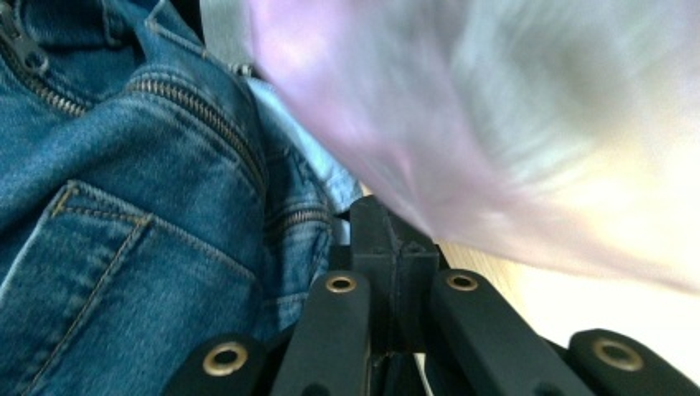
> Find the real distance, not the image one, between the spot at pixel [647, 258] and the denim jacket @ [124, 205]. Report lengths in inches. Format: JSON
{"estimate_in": 9.6}
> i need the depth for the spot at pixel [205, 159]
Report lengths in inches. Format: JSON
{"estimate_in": 6.4}
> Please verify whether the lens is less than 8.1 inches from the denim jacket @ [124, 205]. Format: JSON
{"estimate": true}
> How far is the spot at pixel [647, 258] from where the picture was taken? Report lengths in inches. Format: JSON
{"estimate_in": 7.0}
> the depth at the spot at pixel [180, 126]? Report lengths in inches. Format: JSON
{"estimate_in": 6.0}
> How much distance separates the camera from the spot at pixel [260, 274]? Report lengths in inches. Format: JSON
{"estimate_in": 7.9}
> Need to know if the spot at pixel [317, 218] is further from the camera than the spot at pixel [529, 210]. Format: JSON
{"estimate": true}
